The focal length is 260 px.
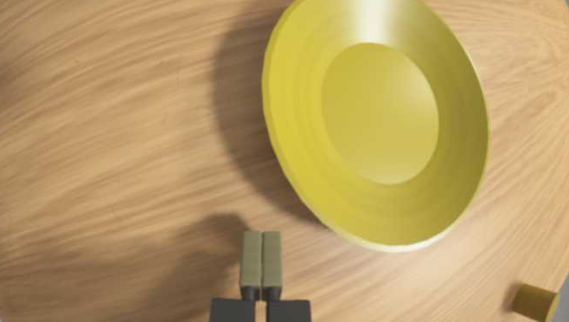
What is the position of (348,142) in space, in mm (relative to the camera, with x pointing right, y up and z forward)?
(33, 10, 135)

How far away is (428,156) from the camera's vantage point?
5.80 inches

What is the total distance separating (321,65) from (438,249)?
0.465 ft

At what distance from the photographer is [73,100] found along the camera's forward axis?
10.7 centimetres

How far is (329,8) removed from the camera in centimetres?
12.2

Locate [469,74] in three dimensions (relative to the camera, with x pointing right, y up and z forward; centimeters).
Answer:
(12.5, 5.7, 14.0)

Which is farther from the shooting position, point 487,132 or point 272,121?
point 487,132

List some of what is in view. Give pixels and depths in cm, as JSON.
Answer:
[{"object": "plate", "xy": [375, 113], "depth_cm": 14.0}, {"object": "cylinder", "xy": [525, 298], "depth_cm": 16.7}]

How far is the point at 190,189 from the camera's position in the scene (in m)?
0.12

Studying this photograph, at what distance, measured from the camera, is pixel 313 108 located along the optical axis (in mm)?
129

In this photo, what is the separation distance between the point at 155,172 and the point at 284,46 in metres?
0.09

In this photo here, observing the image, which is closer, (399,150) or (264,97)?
(264,97)

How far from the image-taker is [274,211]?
0.13 metres

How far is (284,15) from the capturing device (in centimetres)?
10.9

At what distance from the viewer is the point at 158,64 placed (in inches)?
4.69

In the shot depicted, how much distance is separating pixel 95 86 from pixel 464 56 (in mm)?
226

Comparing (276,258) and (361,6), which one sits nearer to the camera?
(276,258)

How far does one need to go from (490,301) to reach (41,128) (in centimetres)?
37.1
